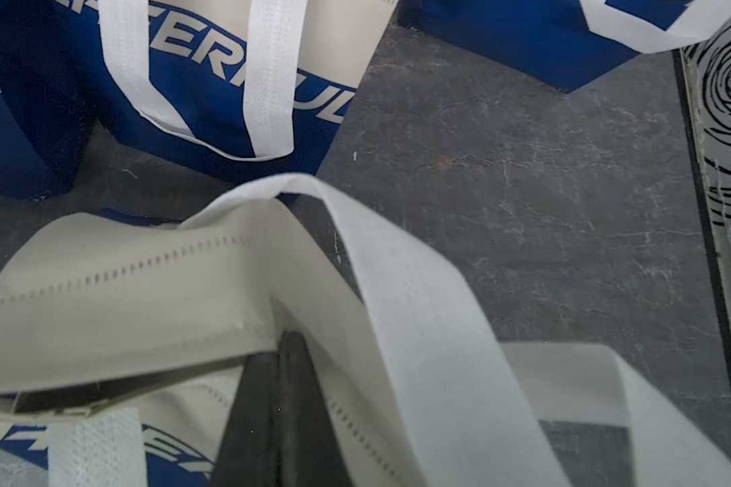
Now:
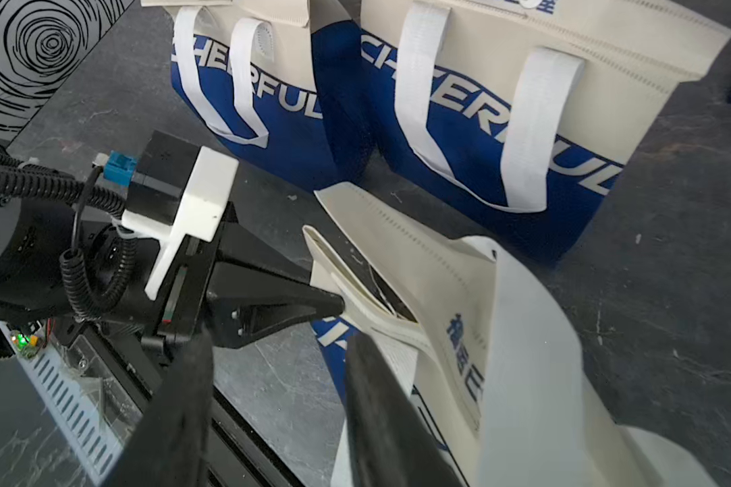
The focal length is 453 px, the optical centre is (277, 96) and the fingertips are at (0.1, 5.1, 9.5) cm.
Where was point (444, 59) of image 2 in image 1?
out of view
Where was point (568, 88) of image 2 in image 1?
[304, 10]
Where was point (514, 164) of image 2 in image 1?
[258, 108]
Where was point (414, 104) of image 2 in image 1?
[130, 52]
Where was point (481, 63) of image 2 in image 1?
out of view
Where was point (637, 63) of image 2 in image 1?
out of view
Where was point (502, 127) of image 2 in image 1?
[238, 68]
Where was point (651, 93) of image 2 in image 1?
[379, 5]
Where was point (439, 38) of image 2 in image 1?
out of view
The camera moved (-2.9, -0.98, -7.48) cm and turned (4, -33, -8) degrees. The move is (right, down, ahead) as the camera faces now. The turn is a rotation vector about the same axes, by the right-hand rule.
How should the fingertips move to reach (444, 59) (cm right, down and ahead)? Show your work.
In image 1: out of view, so can't triangulate
Estimated depth ≈ 32.3 cm
Right of the camera ≈ 11.9 cm
Down from the camera ≈ -2.4 cm
From the fingertips = (right, down, depth) − fingertips = (11.9, -2.4, 32.3) − (0.1, 5.1, 9.5) = (11.8, -7.5, 22.8) cm
Between the fingers? no
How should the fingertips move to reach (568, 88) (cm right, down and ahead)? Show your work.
In image 1: (304, 10)
Lens distortion: small
With the camera's turn undone = (304, 10) rotated by (-4, 33, 8) degrees = (622, 53)
Shift in x = 622 − 568 = 54 px
Pixels from centre = 622 − 277 = 345 px
Depth = (focal length × move right − pixels from centre × move ahead) ÷ shift = (453 × (-2.9) − 345 × (-7.48)) ÷ 54 = (-1313.7 − (-2580.6)) ÷ 54 = 1266.9 ÷ 54 = 23.5 cm
Right of the camera = (x − centre x) × depth ÷ focal length = (568 − 277) × 23.5 ÷ 453 = 15.1 cm
Down from the camera = (y − centre y) × depth ÷ focal length = (88 − 96) × 23.5 ÷ 453 = -0.4 cm
From the fingertips = (right, down, depth) − fingertips = (15.1, -0.4, 23.5) − (0.1, 5.1, 9.5) = (15.0, -5.5, 14.0) cm
Between the fingers? no
